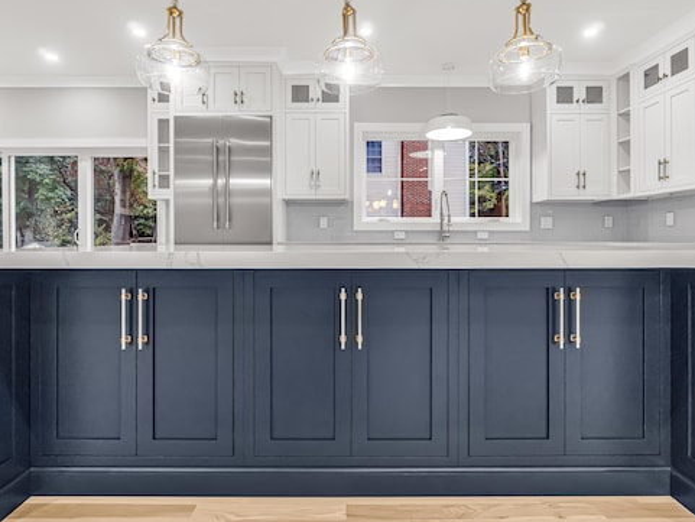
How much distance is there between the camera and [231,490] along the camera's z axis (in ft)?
6.79

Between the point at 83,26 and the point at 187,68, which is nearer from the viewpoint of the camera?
the point at 187,68

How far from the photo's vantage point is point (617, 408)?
203cm

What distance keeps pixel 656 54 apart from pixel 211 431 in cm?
450

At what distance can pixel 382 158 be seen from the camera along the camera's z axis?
5.70 meters

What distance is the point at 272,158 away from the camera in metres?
4.88

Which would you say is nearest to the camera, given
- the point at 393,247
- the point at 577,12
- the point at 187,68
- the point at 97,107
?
the point at 393,247

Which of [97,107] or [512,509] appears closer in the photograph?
[512,509]

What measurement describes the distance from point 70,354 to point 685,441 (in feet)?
7.30

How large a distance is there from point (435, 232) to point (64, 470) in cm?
418

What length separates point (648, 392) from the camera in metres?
2.02

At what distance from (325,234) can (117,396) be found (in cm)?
371

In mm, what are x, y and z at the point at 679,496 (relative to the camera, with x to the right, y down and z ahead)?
(1205, 853, 2041)

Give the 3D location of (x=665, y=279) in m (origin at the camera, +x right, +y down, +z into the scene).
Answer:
(1.14, 0.07, 2.00)

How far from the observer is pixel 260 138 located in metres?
4.86

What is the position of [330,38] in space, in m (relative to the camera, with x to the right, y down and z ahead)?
(-0.14, -1.82, 4.49)

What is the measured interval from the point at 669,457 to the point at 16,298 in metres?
2.43

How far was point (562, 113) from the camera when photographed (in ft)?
17.2

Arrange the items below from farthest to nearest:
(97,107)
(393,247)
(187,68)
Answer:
(97,107) → (187,68) → (393,247)

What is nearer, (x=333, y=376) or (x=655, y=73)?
(x=333, y=376)

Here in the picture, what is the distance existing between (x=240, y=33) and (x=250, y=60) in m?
0.40

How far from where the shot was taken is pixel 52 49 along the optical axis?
190 inches

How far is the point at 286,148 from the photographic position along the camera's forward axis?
16.9 feet
